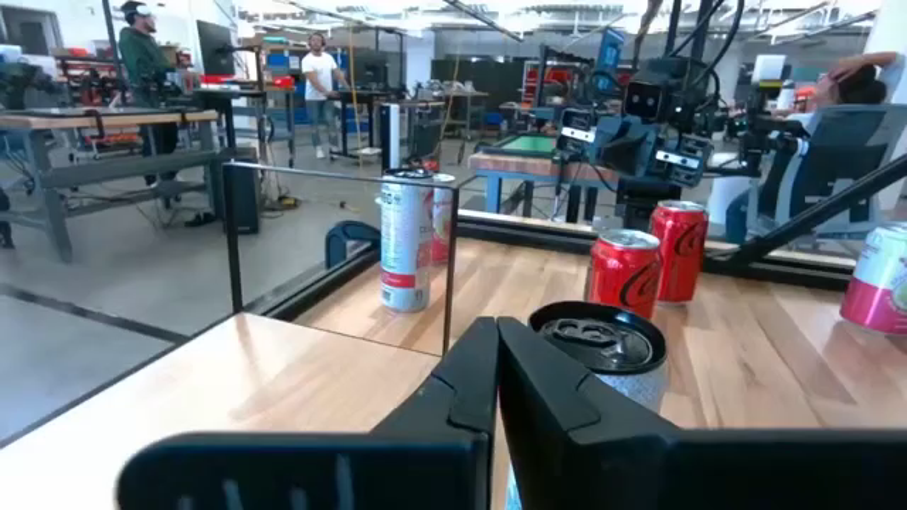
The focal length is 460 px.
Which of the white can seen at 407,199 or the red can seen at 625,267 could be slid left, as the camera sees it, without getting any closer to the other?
The white can
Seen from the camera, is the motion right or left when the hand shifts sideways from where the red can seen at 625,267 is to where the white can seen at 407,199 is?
Left
